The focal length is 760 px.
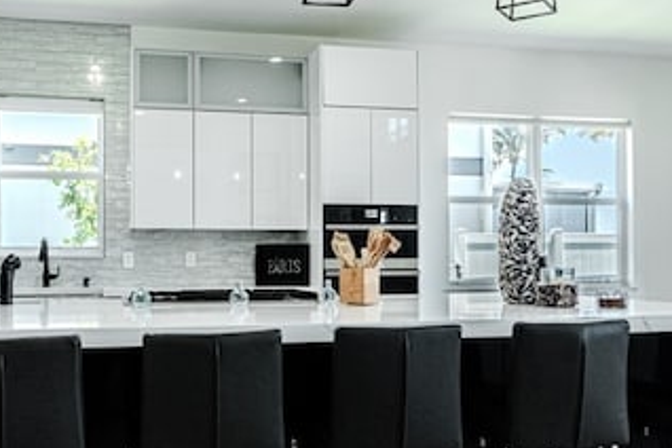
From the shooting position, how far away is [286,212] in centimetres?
588

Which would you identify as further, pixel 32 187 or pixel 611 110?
pixel 611 110

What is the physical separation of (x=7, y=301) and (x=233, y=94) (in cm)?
318

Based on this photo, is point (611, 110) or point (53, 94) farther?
point (611, 110)

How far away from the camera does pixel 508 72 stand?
6.69 metres

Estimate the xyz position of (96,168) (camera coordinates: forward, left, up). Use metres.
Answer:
(5.76, 1.85, 0.43)

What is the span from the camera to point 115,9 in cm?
539

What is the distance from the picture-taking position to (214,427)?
2.10 m

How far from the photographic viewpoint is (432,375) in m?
2.33

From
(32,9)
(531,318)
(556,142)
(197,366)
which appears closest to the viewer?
(197,366)

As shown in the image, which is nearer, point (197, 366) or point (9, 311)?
point (197, 366)

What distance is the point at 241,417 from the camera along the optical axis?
213 centimetres

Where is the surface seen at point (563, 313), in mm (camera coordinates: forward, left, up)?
(2739, -789, -320)

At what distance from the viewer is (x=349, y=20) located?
5.82m

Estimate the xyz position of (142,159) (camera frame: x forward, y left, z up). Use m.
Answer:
(5.57, 1.44, 0.47)

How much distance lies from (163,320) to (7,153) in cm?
386

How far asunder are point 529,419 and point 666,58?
219 inches

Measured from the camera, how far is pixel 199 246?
5948mm

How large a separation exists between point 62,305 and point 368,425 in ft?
4.85

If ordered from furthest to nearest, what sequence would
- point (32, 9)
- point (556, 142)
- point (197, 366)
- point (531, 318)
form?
point (556, 142) > point (32, 9) > point (531, 318) > point (197, 366)

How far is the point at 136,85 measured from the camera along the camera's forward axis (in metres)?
5.63

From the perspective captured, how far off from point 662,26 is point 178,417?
5419mm

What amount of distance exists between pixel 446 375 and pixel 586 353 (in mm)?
465
